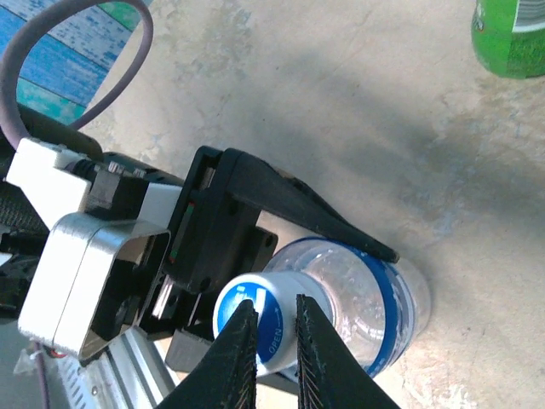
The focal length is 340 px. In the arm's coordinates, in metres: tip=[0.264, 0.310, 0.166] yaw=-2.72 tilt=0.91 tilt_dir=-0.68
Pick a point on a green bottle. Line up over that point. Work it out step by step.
Green bottle: at (511, 38)
Going straight down, the gripper lands at: (277, 316)
Gap right in the picture ≈ 0.089 m
Gap up in the picture ≈ 0.149 m
Picture right, in the arm's axes = (cos(yaw), sin(yaw)) = (cos(-2.72), sin(-2.72)) = (-0.912, -0.409)
Picture up, in the arm's axes = (-sin(yaw), cos(yaw)) = (0.409, -0.912)
Move = gap right × picture right + gap up × picture up = 0.089 × (-0.912, -0.409) + 0.149 × (0.409, -0.912) = (-0.020, -0.172) m
New position = tip + move = (0.264, 0.310) + (-0.020, -0.172) = (0.244, 0.138) m
Length of the move = √((-0.020)² + (-0.172)²) = 0.173 m
Already lined up (within 0.02 m)? 0.173 ≥ 0.02, so no
